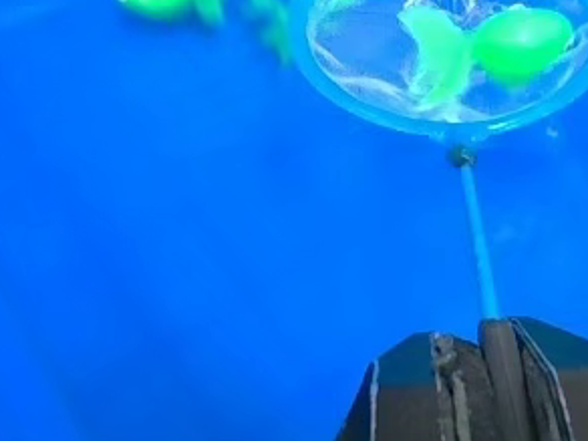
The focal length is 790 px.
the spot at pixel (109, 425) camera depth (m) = 0.193
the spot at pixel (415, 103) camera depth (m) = 0.183
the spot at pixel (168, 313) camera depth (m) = 0.210
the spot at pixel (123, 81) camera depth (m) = 0.254
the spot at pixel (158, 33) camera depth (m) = 0.263
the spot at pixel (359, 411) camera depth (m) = 0.070
